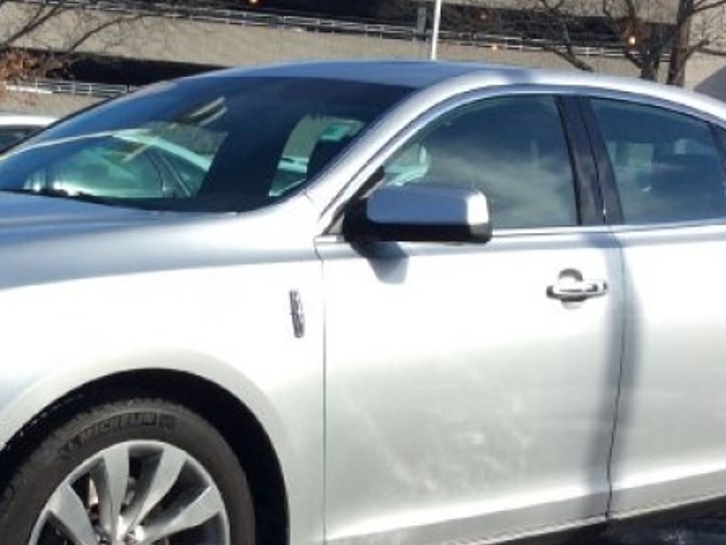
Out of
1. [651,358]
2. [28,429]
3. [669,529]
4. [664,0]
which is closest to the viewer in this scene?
[28,429]

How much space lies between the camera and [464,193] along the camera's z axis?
4319 millimetres

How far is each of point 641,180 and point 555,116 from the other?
1.33 ft

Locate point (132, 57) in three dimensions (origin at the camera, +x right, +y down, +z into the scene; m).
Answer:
(-6.97, -6.51, 50.02)

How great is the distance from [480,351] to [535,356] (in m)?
0.23

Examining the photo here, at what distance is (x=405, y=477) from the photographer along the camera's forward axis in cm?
438

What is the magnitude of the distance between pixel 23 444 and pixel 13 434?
7 cm

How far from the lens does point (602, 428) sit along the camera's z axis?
4920 millimetres

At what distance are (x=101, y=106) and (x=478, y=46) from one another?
45603 mm

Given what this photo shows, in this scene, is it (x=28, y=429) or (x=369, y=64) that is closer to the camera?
(x=28, y=429)

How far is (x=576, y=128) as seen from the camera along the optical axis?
5.18 meters

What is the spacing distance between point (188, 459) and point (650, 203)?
81.3 inches

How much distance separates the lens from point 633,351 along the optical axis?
5001mm

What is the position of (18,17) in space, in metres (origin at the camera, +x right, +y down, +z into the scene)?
(-9.49, -7.06, 45.29)

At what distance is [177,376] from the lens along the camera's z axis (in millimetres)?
3900

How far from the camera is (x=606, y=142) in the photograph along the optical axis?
5.27 metres

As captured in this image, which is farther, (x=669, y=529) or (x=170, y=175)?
(x=669, y=529)

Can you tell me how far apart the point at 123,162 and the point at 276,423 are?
1.14 meters

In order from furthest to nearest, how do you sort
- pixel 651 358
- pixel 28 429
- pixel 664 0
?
1. pixel 664 0
2. pixel 651 358
3. pixel 28 429

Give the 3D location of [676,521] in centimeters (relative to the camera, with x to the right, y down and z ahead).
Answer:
(99, 79, 538)

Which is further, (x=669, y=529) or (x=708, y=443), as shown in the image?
(x=669, y=529)

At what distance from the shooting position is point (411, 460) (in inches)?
173

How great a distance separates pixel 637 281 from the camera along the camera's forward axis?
5048 millimetres
